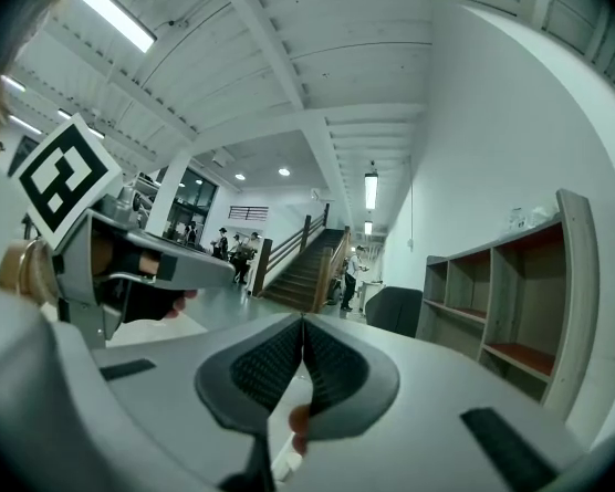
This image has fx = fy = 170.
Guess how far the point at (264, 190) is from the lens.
19.5 ft
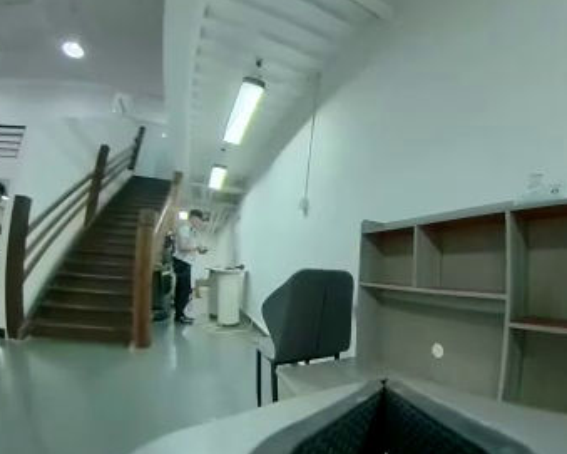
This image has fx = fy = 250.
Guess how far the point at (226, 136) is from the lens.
9.6 ft
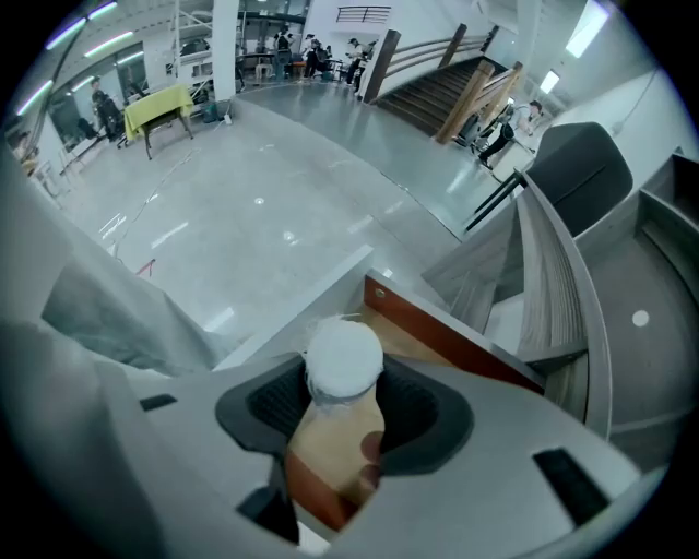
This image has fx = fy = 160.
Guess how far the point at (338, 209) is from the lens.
3.2 ft
